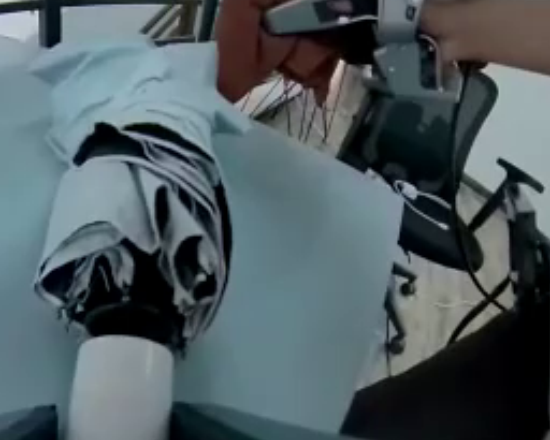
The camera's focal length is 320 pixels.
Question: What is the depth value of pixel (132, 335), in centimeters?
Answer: It's 8.6 centimeters away.

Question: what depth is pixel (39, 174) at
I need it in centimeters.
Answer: 17.0 centimeters from the camera.

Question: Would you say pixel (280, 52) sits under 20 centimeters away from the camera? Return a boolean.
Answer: false

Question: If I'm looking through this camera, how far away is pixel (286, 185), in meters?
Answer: 0.277 meters, roughly.

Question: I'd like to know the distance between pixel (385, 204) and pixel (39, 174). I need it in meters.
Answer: That's roughly 0.294 meters.

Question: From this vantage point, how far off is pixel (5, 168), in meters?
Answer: 0.162 meters or so.

